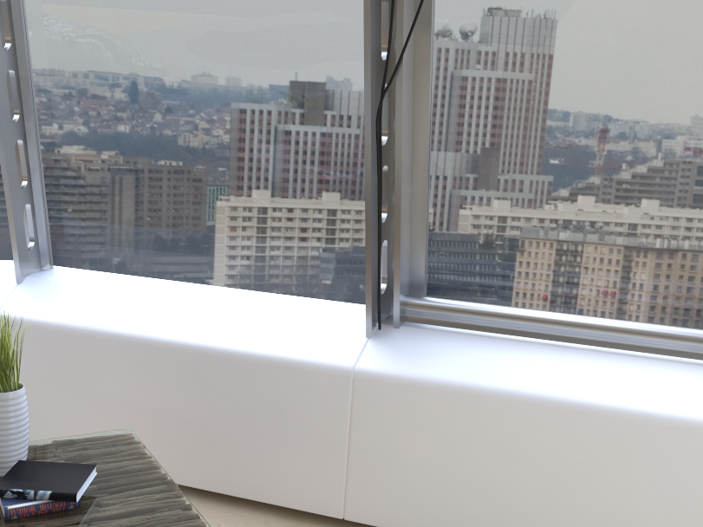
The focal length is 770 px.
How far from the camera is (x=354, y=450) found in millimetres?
2759

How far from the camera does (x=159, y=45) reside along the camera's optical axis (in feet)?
9.88

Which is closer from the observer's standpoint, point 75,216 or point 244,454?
point 244,454

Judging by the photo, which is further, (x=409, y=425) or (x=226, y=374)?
(x=226, y=374)

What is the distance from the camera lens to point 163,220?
334 cm

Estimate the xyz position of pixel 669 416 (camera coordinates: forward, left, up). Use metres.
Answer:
(2.45, -1.00, -0.48)

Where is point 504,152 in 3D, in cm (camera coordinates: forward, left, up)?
(279, -55, 40)

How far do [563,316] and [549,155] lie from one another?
0.59 meters

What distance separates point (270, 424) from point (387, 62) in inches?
53.5

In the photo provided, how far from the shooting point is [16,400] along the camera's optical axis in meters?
2.14

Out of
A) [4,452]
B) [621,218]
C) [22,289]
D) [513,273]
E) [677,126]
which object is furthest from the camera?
[22,289]

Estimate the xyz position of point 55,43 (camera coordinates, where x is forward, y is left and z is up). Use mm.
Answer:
(3140, 1220, 904)

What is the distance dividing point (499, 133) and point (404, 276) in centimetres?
63

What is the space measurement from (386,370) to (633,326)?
2.93 ft

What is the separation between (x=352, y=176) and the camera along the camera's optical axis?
118 inches

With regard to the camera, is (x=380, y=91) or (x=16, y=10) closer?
(x=380, y=91)

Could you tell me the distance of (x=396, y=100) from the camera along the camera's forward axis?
2.59 m

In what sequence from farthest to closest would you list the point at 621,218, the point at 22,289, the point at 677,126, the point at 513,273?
the point at 22,289, the point at 513,273, the point at 621,218, the point at 677,126

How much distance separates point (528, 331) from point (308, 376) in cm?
83

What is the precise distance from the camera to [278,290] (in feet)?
10.9

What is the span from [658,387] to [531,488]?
1.76 ft

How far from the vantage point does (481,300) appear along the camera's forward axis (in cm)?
306

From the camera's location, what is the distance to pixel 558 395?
8.37 ft
